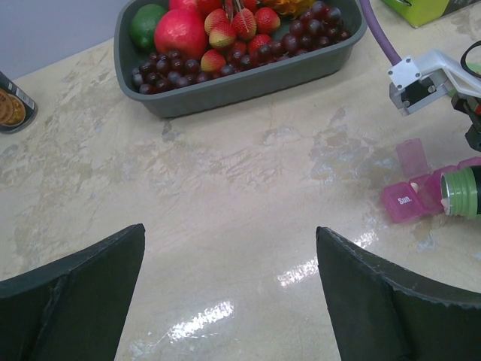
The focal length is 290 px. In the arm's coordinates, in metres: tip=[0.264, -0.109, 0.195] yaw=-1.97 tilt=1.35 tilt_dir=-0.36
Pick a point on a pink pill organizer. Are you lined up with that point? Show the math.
Pink pill organizer: at (411, 199)
Going straight down, the gripper lands at: (266, 290)
Offset right in the image ≈ 0.158 m
Offset up in the image ≈ 0.080 m
Image right, in the arm's axes = (cos(yaw), sin(yaw)) = (cos(-1.97), sin(-1.97)) = (-0.389, -0.921)
Image up, in the arm's axes = (-sin(yaw), cos(yaw)) = (0.921, -0.389)
Move = offset right × image right + offset up × image up = 0.158 × (-0.389, -0.921) + 0.080 × (0.921, -0.389) = (0.012, -0.177) m
New position = tip + move = (0.264, -0.109) + (0.012, -0.177) = (0.276, -0.286) m
Distance to move = √(0.012² + (-0.177)²) = 0.177 m
Lined up (within 0.02 m)? 0.177 ≥ 0.02, so no
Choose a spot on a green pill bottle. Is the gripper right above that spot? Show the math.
Green pill bottle: at (461, 184)
Going straight down, the gripper lands at: (266, 290)
Offset right in the image ≈ 0.186 m
Offset up in the image ≈ 0.073 m
Image right, in the arm's axes = (cos(yaw), sin(yaw)) = (cos(-1.97), sin(-1.97)) = (-0.389, -0.921)
Image up, in the arm's axes = (-sin(yaw), cos(yaw)) = (0.921, -0.389)
Move = offset right × image right + offset up × image up = 0.186 × (-0.389, -0.921) + 0.073 × (0.921, -0.389) = (-0.005, -0.200) m
New position = tip + move = (0.264, -0.109) + (-0.005, -0.200) = (0.259, -0.309) m
Distance to move = √((-0.005)² + (-0.200)²) = 0.200 m
Lined up (within 0.02 m)? 0.200 ≥ 0.02, so no
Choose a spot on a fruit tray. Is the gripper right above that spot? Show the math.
Fruit tray: at (266, 79)
Going straight down, the gripper lands at: (266, 290)
Offset right in the image ≈ 0.016 m
Offset up in the image ≈ 0.258 m
Image right, in the arm's axes = (cos(yaw), sin(yaw)) = (cos(-1.97), sin(-1.97)) = (-0.389, -0.921)
Image up, in the arm's axes = (-sin(yaw), cos(yaw)) = (0.921, -0.389)
Move = offset right × image right + offset up × image up = 0.016 × (-0.389, -0.921) + 0.258 × (0.921, -0.389) = (0.231, -0.115) m
New position = tip + move = (0.264, -0.109) + (0.231, -0.115) = (0.495, -0.224) m
Distance to move = √(0.231² + (-0.115)²) = 0.258 m
Lined up (within 0.02 m)? 0.258 ≥ 0.02, so no
